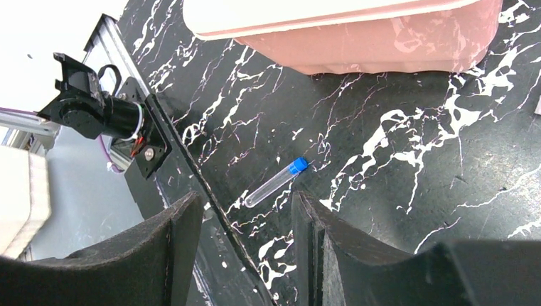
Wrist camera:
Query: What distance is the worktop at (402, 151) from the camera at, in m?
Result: Approximately 0.266 meters.
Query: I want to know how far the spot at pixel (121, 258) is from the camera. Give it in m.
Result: 0.065 meters or so.
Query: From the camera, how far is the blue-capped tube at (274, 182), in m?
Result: Close to 0.329 meters.
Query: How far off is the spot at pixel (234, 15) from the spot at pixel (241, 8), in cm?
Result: It's about 0.6 centimeters.
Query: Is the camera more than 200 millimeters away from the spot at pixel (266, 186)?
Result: yep
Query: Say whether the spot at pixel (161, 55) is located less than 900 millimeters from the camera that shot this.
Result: yep
